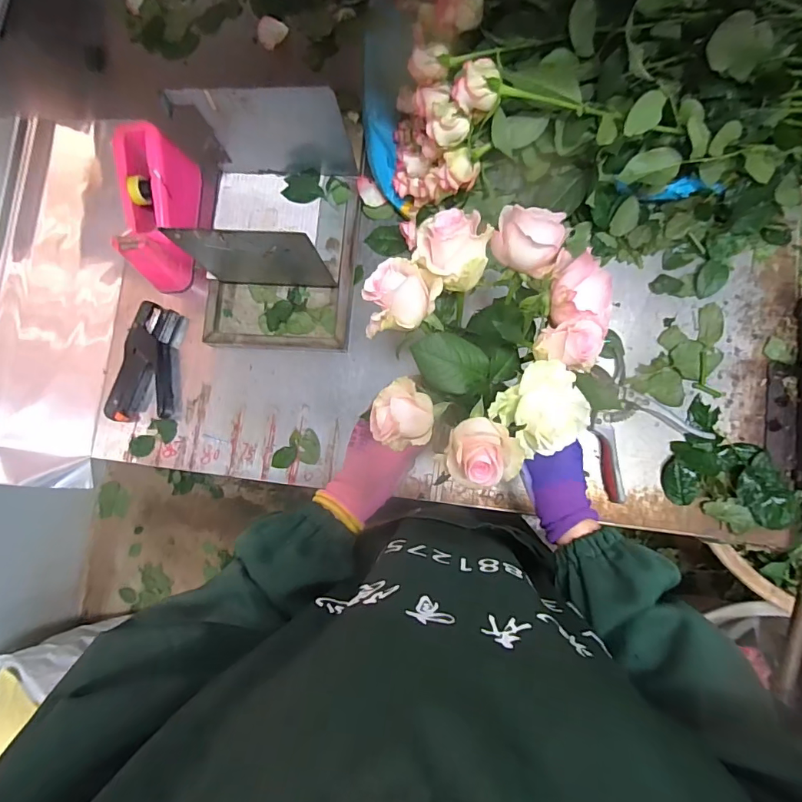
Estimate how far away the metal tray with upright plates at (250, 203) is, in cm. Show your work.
Endpoints: (262, 87), (262, 348)
True span ≈ 34.3 cm
Span in the image = 348 - 87 = 261 px
Focal length ≈ 470 px
Distance = focal length × true span / span in the image = 470 × 34.3 / 261 = 61.8 cm
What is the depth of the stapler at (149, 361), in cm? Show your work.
Endpoints: (161, 306), (123, 423)
True span ≈ 17.8 cm
Span in the image = √((161 - 123)² + (423 - 306)²) = 123 px
Distance = focal length × true span / span in the image = 470 × 17.8 / 123 = 68.0 cm
